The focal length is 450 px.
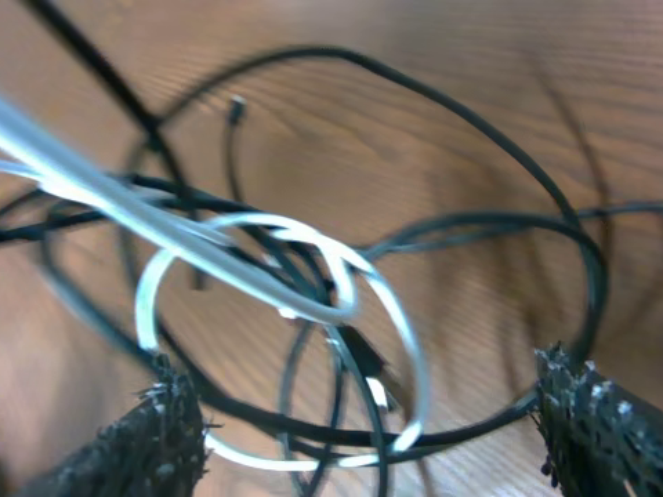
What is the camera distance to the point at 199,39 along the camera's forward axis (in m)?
0.530

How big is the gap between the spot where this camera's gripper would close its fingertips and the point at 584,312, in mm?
140

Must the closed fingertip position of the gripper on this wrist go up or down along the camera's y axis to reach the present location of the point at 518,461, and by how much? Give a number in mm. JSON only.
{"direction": "down", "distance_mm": 54}

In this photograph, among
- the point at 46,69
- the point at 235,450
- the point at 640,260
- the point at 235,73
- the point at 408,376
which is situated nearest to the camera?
the point at 640,260

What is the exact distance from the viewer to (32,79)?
701 millimetres

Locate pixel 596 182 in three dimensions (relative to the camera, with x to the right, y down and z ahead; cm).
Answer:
(12.6, -3.1, 20.6)

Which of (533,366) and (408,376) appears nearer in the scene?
(533,366)

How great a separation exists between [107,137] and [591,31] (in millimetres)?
534

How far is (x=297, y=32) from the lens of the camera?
414mm

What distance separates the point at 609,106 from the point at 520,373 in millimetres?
140

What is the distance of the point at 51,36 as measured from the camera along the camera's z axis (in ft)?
2.288

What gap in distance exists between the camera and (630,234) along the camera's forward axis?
189 millimetres

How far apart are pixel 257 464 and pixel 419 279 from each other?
0.139 m

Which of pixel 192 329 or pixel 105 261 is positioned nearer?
pixel 192 329

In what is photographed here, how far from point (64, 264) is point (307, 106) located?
328 millimetres

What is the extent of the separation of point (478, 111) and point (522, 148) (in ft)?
0.135

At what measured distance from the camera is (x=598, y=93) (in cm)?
22.3

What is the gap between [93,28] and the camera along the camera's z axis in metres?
0.731

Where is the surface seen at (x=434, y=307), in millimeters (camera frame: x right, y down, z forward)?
(54, 30, 230)

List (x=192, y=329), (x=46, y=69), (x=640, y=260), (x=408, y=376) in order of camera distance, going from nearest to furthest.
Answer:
(x=640, y=260)
(x=408, y=376)
(x=192, y=329)
(x=46, y=69)

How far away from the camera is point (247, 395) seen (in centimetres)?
27.8

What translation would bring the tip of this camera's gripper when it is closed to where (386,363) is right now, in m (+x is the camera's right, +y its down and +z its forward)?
(0.024, 0.026, 0.138)

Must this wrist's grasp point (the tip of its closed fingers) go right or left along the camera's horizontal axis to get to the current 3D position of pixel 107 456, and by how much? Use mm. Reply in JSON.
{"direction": "left", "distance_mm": 38}

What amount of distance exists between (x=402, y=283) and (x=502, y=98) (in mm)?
123

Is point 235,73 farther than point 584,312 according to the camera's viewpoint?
Yes

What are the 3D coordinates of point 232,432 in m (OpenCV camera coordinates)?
(-0.059, 0.112, 0.274)

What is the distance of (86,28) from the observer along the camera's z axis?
2.377 feet
